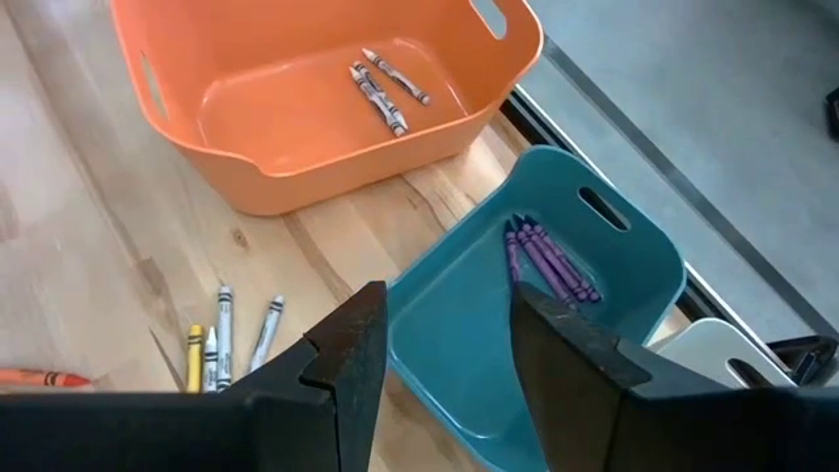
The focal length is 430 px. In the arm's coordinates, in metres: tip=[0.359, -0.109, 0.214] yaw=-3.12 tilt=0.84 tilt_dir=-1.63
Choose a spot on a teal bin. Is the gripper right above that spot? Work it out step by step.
Teal bin: pixel (479, 315)
Spot straight below the gripper: (411, 386)
Gap right in the image ≈ 0.057 m
Gap up in the image ≈ 0.063 m
Image right, in the arm's axes = (cos(yaw), sin(yaw)) = (cos(-3.12), sin(-3.12)) = (-1.000, -0.022)
Image up, in the arm's axes = (-sin(yaw), cos(yaw)) = (0.022, -1.000)
Move = gap right × image right + gap up × image up = 0.057 × (-1.000, -0.022) + 0.063 × (0.022, -1.000) = (-0.056, -0.064) m
Goal = tip + move = (0.359, -0.109) + (-0.056, -0.064) = (0.303, -0.173) m
Distance to move = √((-0.056)² + (-0.064)²) = 0.085 m
Lined up (within 0.02 m)? 0.085 ≥ 0.02, so no
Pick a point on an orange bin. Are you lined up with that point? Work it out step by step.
Orange bin: pixel (328, 97)
Spot straight below the gripper: (411, 386)
Gap right in the image ≈ -0.077 m
Gap up in the image ≈ 0.265 m
Image right, in the arm's axes = (cos(yaw), sin(yaw)) = (cos(-3.12), sin(-3.12)) = (-1.000, -0.022)
Image up, in the arm's axes = (-sin(yaw), cos(yaw)) = (0.022, -1.000)
Move = gap right × image right + gap up × image up = -0.077 × (-1.000, -0.022) + 0.265 × (0.022, -1.000) = (0.083, -0.263) m
Goal = tip + move = (0.359, -0.109) + (0.083, -0.263) = (0.442, -0.372) m
Distance to move = √(0.083² + (-0.263)²) = 0.276 m
Lined up (within 0.02 m)? 0.276 ≥ 0.02, so no
